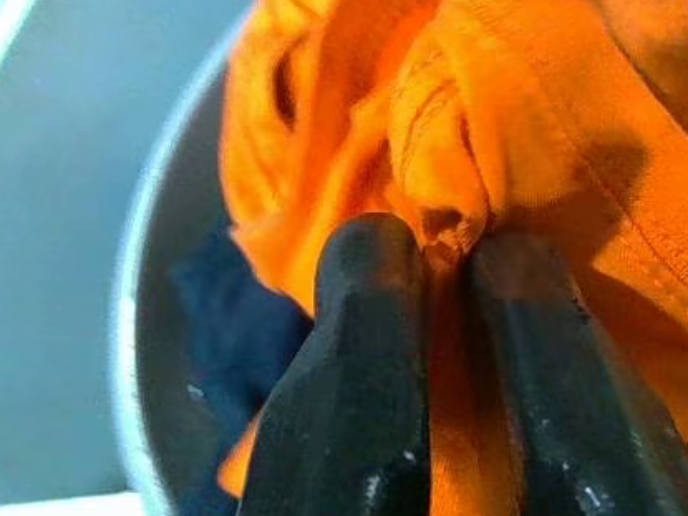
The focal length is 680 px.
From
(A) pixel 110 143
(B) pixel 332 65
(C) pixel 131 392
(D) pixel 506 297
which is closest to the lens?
(D) pixel 506 297

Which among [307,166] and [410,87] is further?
[307,166]

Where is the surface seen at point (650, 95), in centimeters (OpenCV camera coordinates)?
(4.4, -2.3, 9.1)

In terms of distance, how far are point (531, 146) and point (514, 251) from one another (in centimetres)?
1.5

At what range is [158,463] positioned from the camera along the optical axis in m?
0.27

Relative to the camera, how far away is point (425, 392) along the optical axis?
0.211 feet

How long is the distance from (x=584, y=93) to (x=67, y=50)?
0.30 m

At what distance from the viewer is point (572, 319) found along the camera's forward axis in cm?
7.3

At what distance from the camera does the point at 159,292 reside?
0.992 ft

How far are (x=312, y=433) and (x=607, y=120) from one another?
2.39 inches

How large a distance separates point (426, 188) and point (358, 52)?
0.125ft

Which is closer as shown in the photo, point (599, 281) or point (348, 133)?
point (599, 281)

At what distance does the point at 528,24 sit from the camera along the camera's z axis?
89 mm

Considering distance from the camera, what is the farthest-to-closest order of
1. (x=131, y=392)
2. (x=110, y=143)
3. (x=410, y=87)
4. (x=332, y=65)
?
(x=110, y=143), (x=131, y=392), (x=332, y=65), (x=410, y=87)

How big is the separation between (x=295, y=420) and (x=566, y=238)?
52mm

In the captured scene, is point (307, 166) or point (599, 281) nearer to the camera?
point (599, 281)

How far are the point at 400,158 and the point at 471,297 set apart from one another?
27 millimetres

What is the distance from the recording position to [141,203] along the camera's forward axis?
30.7cm

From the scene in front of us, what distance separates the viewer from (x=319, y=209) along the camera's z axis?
0.450 feet

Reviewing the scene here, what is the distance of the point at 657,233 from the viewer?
91 mm

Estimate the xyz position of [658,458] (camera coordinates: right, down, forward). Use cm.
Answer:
(2.8, 1.8, 5.8)

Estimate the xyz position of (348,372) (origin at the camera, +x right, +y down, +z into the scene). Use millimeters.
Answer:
(1, 11, 65)

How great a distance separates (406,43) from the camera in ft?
0.39
